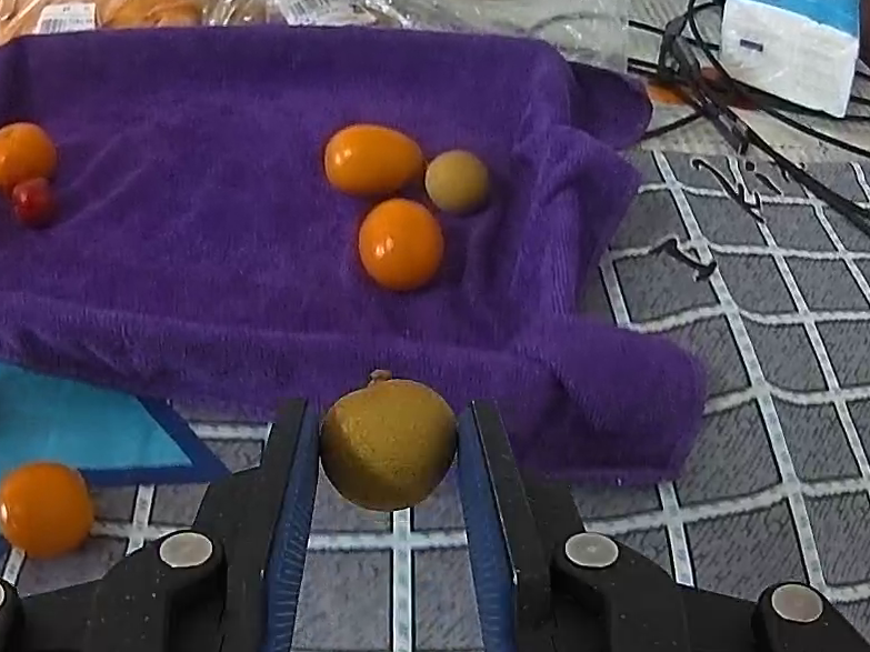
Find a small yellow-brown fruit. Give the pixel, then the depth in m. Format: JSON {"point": [388, 448], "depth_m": 0.114}
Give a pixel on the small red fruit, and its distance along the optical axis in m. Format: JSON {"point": [32, 201], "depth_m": 0.287}
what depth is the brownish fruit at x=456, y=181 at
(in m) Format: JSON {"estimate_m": 0.281}
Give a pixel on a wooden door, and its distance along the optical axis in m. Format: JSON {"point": null, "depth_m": null}
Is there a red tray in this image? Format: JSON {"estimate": false}
